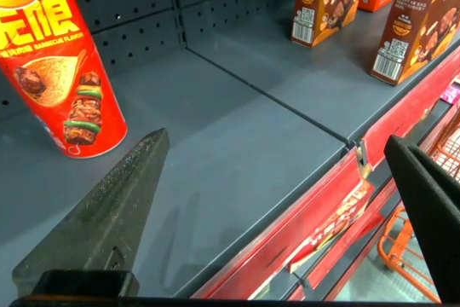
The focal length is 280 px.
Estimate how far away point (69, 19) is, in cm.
19.8
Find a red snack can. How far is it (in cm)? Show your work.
Pixel: (59, 77)
Endpoints: (16, 89), (97, 52)
Apparent size = √((97 − 16)² + (89 − 52)²) = 89 px
Real size ≈ 6.5 cm
Depth = focal length × real size ÷ apparent size = 280 × 6.5 ÷ 89 = 20.4 cm
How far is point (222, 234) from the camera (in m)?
0.206
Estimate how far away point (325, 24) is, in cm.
40.3
